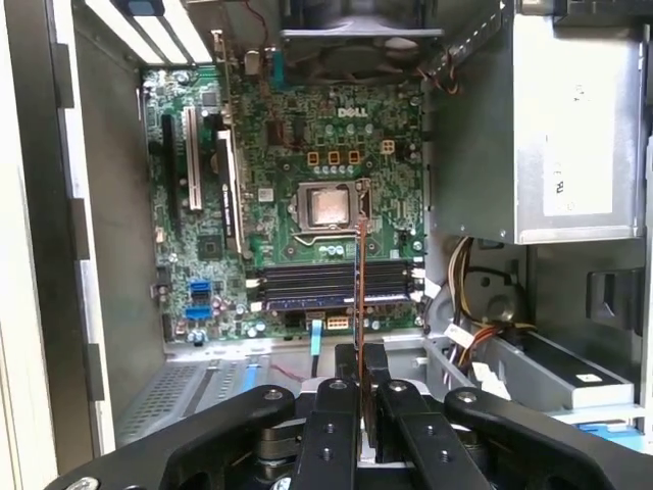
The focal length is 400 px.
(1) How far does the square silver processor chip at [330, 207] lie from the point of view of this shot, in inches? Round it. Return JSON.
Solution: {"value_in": 14}
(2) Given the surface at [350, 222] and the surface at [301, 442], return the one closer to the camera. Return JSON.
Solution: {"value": "surface at [301, 442]"}
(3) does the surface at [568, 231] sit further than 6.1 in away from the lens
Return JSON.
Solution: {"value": true}
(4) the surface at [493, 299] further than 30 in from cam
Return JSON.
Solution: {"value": false}
